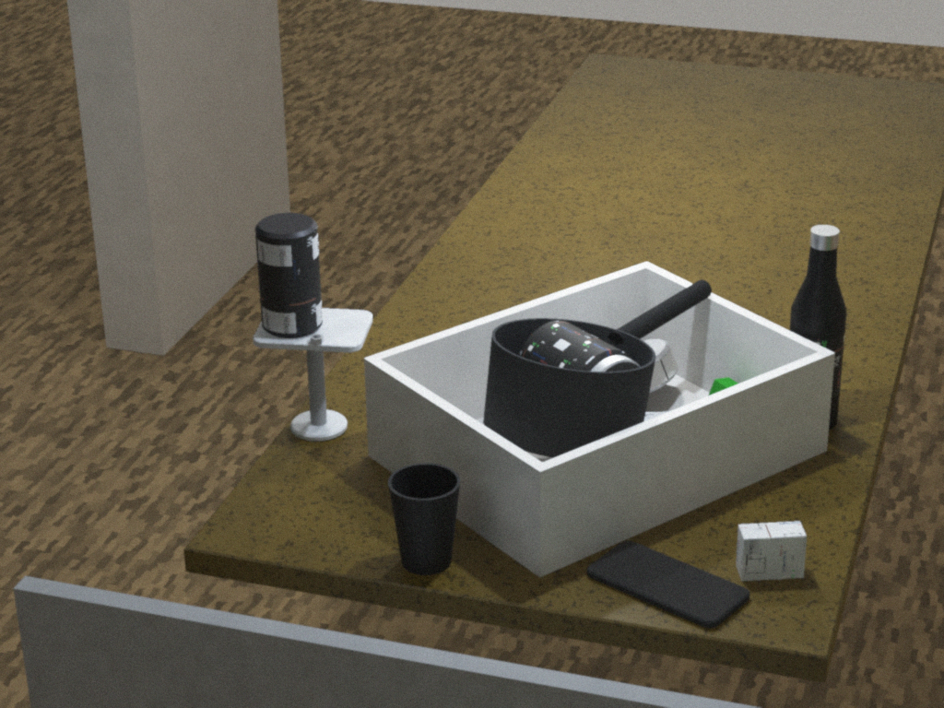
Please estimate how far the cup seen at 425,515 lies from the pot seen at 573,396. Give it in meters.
0.19 metres
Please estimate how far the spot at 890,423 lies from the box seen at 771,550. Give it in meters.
2.24 metres
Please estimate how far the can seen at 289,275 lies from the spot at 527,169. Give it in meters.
0.88 metres
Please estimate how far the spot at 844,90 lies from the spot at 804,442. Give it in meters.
1.22 metres
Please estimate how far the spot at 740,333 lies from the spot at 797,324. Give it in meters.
0.08 metres
